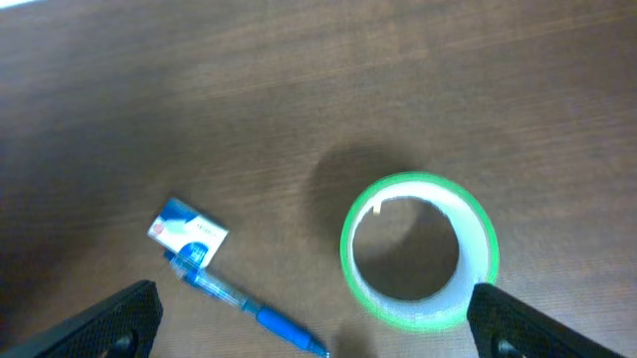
For the green tape roll at [413, 310] versus the point at [223, 123], the deeper object is the point at [223, 123].
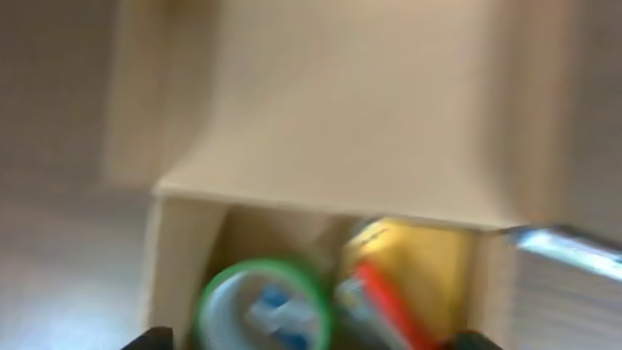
For the box at [346, 86] versus the roll at [264, 326], the deeper object is the roll.
